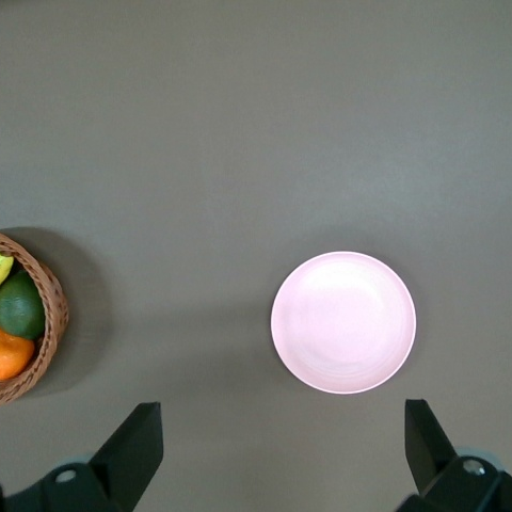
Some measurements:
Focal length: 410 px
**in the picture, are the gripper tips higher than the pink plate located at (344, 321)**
No.

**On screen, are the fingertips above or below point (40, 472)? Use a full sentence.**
In the frame, the fingertips are above point (40, 472).

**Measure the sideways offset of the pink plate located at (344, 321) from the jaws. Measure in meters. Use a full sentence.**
Measured sideways from the fingers, the position of the pink plate located at (344, 321) is 0.061 meters to the right.

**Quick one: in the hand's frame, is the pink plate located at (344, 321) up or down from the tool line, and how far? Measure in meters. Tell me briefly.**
Go 0.077 meters down.

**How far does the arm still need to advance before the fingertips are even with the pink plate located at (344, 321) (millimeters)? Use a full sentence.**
Depth-wise, along the approach, the pink plate located at (344, 321) lies in front of the fingers by 406 millimeters.

